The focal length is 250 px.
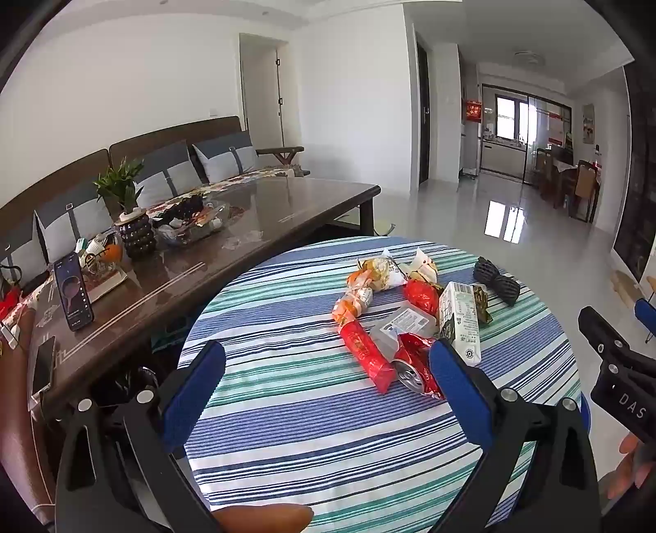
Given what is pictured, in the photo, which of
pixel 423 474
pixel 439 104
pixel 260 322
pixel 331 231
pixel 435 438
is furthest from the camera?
pixel 439 104

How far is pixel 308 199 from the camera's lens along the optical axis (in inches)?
34.13

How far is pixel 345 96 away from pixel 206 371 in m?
3.018

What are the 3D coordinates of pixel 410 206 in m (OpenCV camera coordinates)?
(0.841, -0.692, 2.367)

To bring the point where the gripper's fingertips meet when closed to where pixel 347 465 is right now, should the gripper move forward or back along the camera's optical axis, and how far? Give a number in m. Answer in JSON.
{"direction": "forward", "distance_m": 0.069}

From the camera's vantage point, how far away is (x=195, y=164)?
172.4 cm

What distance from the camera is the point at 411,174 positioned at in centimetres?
245.0

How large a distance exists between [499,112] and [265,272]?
6007 millimetres

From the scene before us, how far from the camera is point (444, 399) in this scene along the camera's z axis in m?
0.252

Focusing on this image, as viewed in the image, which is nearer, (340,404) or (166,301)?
(340,404)

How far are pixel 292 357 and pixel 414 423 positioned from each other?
0.594 ft

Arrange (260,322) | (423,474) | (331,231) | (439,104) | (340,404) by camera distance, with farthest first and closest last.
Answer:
1. (439,104)
2. (331,231)
3. (260,322)
4. (340,404)
5. (423,474)

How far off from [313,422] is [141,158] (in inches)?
78.17

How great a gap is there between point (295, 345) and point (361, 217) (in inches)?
32.33

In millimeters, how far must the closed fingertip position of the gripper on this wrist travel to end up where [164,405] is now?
88

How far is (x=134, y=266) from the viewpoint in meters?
0.528

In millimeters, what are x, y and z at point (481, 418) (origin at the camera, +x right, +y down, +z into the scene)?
(50, 47, 60)

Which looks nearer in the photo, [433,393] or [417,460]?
[417,460]

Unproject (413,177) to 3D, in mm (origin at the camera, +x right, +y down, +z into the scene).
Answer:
(962, -1085, 2519)

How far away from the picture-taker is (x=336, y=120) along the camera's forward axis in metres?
2.508

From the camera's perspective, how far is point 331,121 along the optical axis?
2545 mm

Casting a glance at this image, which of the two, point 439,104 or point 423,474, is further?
point 439,104

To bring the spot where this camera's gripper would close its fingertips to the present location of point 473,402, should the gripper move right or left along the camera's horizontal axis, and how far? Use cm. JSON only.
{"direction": "right", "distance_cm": 5.0}

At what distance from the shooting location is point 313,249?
1.958 ft

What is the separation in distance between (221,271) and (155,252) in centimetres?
28.9

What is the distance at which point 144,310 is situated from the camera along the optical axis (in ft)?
1.234

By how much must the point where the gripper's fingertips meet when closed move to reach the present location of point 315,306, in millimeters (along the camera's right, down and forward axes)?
(-20, 18, 290)
